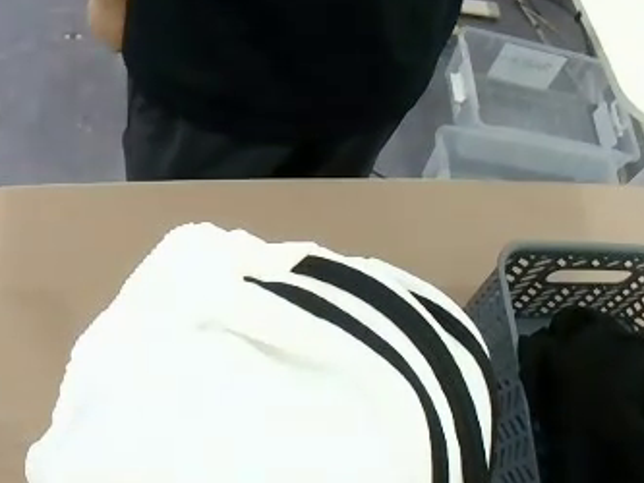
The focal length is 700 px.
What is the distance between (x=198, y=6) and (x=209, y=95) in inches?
4.22

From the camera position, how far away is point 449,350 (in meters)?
0.18

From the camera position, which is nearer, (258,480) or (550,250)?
(258,480)

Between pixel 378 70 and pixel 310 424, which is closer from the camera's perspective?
pixel 310 424

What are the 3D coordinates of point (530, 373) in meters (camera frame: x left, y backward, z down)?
(-0.134, -0.427, 0.082)

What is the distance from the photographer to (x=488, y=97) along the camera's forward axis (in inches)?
75.51

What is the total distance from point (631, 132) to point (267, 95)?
5.106 ft

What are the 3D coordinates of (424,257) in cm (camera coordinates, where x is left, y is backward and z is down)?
(-9.0, -61.0, 1.4)

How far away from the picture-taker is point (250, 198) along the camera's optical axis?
1.963ft

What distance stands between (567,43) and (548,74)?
0.33 metres

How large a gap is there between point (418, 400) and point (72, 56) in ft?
5.75

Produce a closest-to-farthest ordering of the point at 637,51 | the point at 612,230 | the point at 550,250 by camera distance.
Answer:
the point at 550,250
the point at 612,230
the point at 637,51

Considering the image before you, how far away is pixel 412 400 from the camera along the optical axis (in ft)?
0.55

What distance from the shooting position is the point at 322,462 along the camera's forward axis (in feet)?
0.47

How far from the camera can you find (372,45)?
2.139 ft

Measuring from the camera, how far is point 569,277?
0.54m

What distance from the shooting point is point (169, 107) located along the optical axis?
732 millimetres

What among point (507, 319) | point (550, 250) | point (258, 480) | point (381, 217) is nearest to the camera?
point (258, 480)

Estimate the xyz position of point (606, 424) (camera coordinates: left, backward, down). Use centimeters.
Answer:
(-16.6, -37.4, 10.2)

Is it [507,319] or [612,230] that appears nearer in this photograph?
[507,319]

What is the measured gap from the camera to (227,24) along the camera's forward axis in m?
0.62

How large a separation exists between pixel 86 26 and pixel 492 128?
109.2 cm

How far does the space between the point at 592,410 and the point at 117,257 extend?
1.218ft
